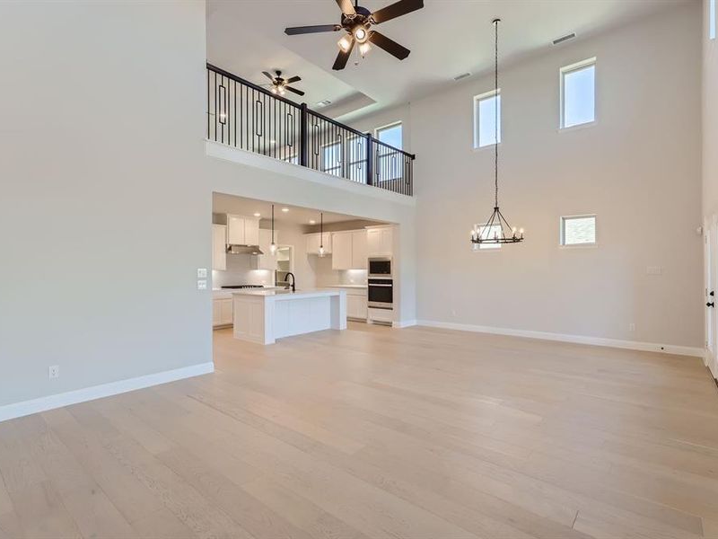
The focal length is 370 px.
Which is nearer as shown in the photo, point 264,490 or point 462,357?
point 264,490

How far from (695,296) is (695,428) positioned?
136 inches

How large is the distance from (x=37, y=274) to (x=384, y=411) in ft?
11.1

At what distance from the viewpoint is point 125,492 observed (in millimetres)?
2079

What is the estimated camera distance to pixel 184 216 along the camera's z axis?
4.30 m

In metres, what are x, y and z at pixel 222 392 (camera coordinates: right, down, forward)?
(-1.44, 1.28, 3.81)

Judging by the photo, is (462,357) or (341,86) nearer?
(462,357)

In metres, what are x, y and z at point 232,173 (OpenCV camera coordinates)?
(-1.69, -1.28, 4.87)

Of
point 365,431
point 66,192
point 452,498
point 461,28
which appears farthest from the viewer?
point 461,28

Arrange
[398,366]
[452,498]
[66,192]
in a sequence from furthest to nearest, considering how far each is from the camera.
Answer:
[398,366]
[66,192]
[452,498]

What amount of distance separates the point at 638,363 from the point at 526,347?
146 centimetres

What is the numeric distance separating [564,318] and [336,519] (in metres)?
6.05

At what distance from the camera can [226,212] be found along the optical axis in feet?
26.0

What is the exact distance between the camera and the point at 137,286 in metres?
3.92

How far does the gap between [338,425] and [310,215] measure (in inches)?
239

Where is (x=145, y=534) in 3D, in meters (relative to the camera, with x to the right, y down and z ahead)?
(-1.04, 1.28, 1.76)

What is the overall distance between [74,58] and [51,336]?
2.67 metres

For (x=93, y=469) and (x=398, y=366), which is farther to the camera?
(x=398, y=366)

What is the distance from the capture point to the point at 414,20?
18.7 feet

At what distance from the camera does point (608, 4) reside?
5.43 m

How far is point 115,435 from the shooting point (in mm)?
2808

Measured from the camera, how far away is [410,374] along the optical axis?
4529 mm

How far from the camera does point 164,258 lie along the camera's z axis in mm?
4139
